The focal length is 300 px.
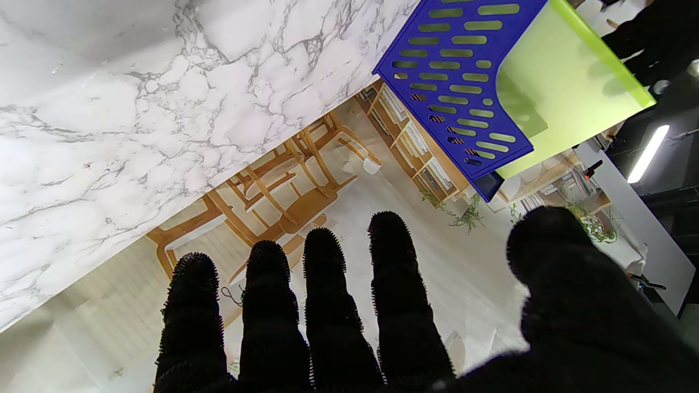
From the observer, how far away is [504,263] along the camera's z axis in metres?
0.841

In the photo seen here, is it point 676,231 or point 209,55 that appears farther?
point 676,231

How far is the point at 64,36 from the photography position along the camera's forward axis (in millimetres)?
129

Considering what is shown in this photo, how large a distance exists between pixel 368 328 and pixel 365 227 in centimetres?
23.5

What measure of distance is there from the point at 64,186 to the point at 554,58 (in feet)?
1.822

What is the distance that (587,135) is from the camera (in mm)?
447

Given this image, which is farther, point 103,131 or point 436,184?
point 436,184

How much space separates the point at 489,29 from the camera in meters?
0.364

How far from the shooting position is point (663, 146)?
3110mm

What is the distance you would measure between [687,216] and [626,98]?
11.450ft

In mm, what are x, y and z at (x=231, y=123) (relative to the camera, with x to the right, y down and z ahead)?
(-116, -80, 313)

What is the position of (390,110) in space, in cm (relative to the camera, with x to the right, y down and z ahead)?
(13.2, -24.8, 82.5)

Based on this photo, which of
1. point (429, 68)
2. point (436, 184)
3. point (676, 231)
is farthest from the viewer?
point (676, 231)

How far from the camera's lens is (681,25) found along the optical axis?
0.333m

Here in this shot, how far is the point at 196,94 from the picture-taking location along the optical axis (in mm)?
232

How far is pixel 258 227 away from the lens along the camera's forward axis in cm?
64.1

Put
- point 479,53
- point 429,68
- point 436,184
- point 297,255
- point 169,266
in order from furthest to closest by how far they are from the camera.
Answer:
1. point 436,184
2. point 297,255
3. point 169,266
4. point 429,68
5. point 479,53

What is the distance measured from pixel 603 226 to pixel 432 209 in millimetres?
674

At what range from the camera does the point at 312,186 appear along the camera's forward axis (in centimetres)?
73.8

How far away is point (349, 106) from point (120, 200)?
65.7cm

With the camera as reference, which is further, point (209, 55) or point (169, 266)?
point (169, 266)

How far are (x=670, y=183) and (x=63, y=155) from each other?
4.335m

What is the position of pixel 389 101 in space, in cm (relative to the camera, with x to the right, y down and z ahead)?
(12.7, -26.9, 81.2)
